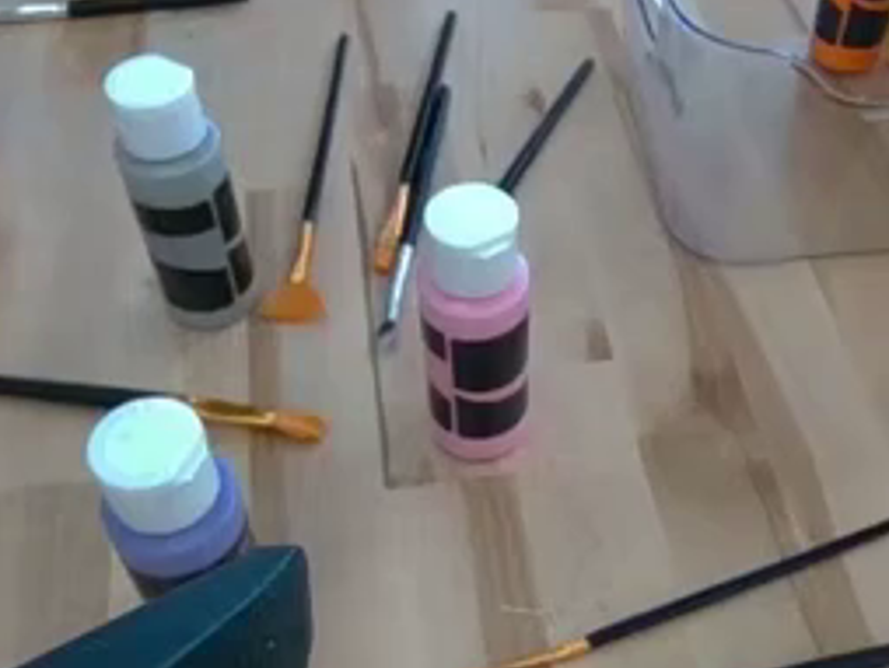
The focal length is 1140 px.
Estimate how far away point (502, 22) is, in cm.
54.7
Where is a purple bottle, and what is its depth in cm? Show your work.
Location: (173, 508)
Opposite edges: (103, 517), (223, 460)
Size in the image = √((223 − 103)² + (517 − 460)²) = 133 px
Real size ≈ 3.0 cm
Distance from the camera = focal length × real size ÷ size in the image = 1140 × 3.0 ÷ 133 = 25.7 cm
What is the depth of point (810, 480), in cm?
39.2
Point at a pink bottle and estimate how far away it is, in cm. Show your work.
Location: (477, 264)
Opposite edges: (421, 321), (526, 321)
Size in the image = 526 − 421 = 105 px
Real size ≈ 3.1 cm
Distance from the camera = focal length × real size ÷ size in the image = 1140 × 3.1 ÷ 105 = 33.7 cm
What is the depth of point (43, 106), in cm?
48.9
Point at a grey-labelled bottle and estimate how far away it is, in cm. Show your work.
Location: (166, 131)
Opposite edges: (136, 204), (230, 177)
Size in the image = √((230 − 136)² + (204 − 177)²) = 98 px
Real size ≈ 3.1 cm
Distance from the camera = focal length × real size ÷ size in the image = 1140 × 3.1 ÷ 98 = 36.1 cm
